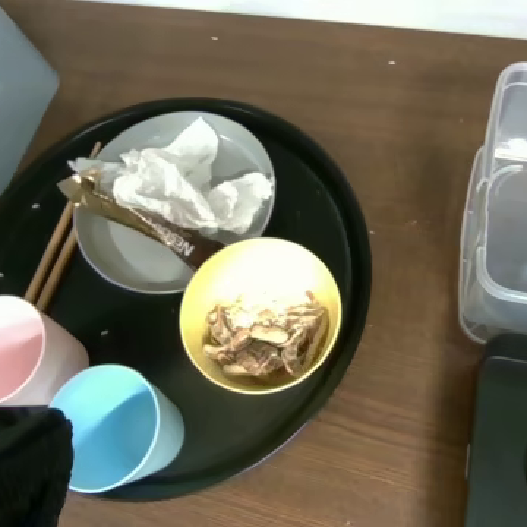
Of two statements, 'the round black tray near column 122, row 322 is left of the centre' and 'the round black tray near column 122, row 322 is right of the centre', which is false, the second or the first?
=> the second
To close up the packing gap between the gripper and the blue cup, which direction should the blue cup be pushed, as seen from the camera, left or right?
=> right
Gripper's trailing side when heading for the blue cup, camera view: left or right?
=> right
